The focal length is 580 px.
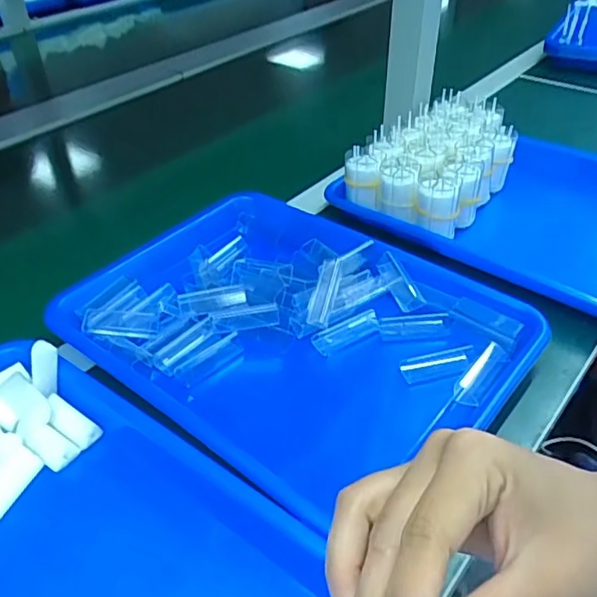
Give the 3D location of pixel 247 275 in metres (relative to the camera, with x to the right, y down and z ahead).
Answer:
(-0.045, -0.020, 0.510)

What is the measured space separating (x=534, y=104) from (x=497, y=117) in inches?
11.64

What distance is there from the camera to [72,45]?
1.394 meters

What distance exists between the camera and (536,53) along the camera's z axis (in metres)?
0.918

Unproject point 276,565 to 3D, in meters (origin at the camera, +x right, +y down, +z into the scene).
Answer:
(-0.012, 0.146, 0.319)

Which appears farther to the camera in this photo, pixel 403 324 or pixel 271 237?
pixel 271 237

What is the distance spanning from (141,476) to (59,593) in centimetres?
7.6

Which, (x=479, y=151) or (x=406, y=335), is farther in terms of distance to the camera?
(x=479, y=151)

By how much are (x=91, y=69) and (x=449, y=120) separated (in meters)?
1.276

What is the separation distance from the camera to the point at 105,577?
0.333 metres

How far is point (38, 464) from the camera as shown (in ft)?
1.227

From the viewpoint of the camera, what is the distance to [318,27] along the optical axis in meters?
1.318

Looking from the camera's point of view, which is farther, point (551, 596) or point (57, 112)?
point (57, 112)

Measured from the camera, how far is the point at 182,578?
32.6cm

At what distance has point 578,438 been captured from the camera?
75.5cm

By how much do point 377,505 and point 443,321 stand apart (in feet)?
0.864

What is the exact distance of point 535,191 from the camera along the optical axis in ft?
2.030

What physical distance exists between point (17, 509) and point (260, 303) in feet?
0.728

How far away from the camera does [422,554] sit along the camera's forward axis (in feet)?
0.617

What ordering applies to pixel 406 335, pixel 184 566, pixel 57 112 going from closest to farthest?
pixel 184 566 → pixel 406 335 → pixel 57 112

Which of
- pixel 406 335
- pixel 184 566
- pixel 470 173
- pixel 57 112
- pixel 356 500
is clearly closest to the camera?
pixel 356 500

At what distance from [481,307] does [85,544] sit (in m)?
0.328

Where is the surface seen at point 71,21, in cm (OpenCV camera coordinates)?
(-50.8, -62.2, 130.2)
